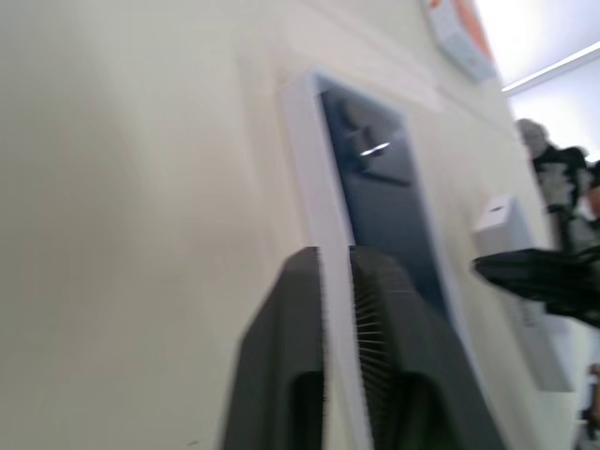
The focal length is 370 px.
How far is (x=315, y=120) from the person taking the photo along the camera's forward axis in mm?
162

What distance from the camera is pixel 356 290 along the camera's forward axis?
0.266 ft

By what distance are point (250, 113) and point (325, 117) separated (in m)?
0.04

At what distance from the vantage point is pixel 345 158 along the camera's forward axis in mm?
175

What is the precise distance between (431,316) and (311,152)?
4.20 inches

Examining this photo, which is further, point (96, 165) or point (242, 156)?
point (242, 156)

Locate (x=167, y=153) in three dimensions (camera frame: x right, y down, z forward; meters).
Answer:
(-0.042, -0.024, 0.118)

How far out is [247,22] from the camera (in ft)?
0.57

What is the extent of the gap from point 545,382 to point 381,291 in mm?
398

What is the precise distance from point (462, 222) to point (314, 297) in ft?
0.95

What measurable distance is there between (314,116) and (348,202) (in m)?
0.04

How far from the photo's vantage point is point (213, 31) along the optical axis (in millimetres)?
154

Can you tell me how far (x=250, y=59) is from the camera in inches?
6.55

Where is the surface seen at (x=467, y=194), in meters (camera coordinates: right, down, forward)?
(0.162, -0.031, 0.354)

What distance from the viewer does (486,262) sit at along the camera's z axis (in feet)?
0.79

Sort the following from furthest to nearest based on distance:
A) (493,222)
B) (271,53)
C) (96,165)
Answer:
1. (493,222)
2. (271,53)
3. (96,165)

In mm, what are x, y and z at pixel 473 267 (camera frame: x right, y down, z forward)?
(116, 27, 243)

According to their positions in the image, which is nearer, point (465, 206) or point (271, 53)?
point (271, 53)

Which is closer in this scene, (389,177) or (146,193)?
(146,193)

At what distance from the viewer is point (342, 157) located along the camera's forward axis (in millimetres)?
174

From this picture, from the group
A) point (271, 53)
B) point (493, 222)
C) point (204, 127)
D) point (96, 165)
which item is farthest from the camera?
point (493, 222)

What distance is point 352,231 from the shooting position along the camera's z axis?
0.16 m

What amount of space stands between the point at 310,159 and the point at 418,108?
0.663 feet
